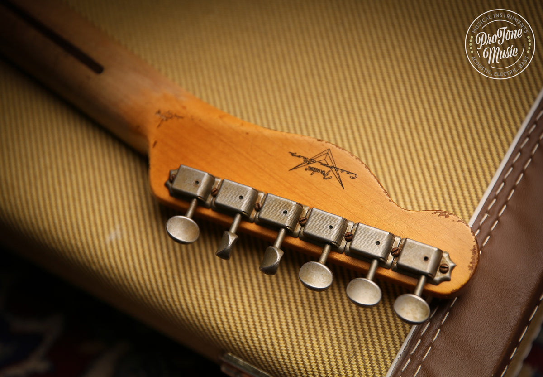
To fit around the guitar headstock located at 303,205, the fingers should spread 7.0 cm.
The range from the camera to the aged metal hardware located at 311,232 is 23.6 cm.
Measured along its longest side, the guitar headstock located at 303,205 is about 17.3 cm.
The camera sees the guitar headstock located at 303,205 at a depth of 25.1 cm.
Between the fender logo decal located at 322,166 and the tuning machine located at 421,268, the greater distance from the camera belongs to the fender logo decal.
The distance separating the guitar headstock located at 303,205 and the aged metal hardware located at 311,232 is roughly 2.0 cm.
